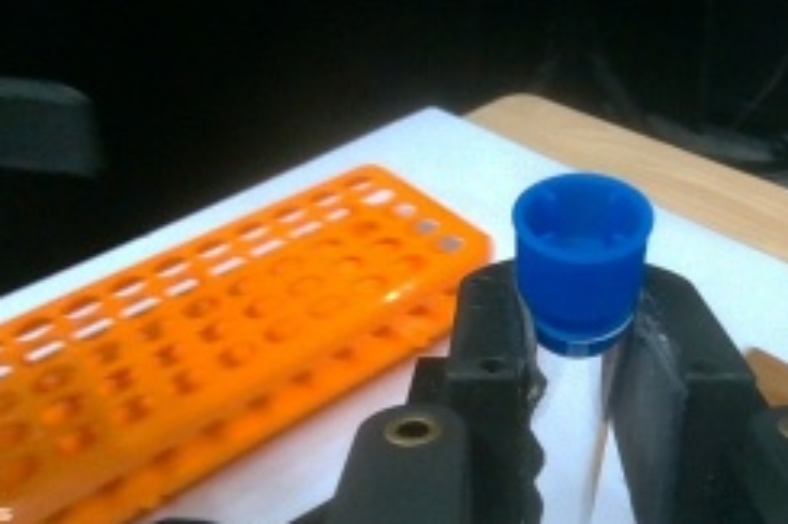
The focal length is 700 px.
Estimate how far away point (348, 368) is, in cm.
33.0
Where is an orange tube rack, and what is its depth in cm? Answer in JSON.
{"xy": [120, 390], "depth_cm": 30.5}
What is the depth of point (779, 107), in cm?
150.8
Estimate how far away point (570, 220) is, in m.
0.073
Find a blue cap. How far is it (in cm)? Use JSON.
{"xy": [580, 213], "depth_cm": 7.3}
